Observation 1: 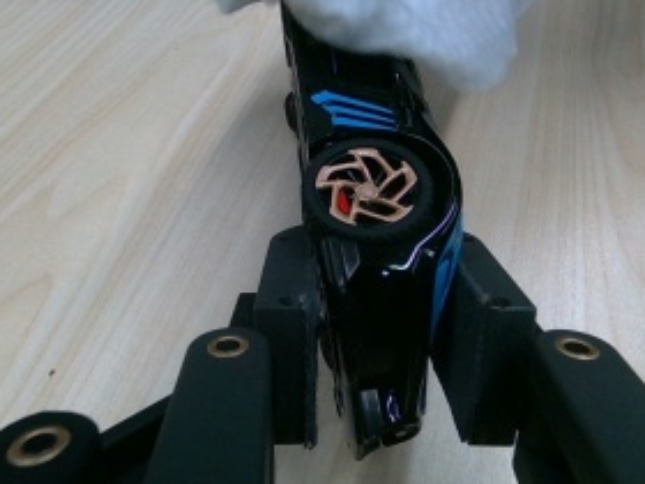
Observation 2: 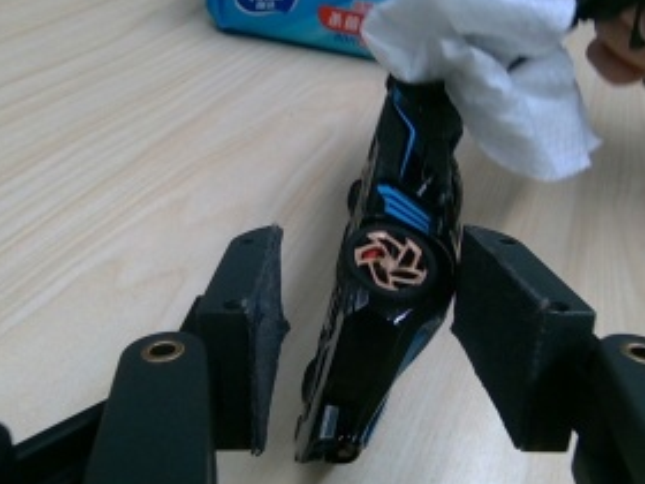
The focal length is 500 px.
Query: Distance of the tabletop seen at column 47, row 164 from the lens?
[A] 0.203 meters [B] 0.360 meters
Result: A
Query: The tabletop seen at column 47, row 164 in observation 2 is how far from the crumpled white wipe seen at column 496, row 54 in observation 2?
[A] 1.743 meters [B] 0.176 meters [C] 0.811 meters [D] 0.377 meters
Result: B
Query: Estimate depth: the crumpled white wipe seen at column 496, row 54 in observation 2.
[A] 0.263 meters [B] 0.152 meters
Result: B
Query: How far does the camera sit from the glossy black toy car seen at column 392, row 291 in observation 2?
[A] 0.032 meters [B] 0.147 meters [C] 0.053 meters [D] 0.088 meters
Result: D
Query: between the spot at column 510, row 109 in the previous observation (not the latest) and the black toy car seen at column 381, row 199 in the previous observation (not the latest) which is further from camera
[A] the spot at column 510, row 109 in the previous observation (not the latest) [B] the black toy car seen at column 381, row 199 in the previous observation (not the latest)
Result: A
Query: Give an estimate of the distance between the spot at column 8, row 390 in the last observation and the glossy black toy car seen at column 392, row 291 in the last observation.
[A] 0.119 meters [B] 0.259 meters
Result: A
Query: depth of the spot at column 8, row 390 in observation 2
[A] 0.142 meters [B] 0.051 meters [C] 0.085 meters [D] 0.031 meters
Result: A
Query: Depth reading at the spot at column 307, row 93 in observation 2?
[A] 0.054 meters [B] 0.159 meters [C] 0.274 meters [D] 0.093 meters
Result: C
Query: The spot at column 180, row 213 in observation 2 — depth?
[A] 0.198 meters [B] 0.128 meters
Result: A
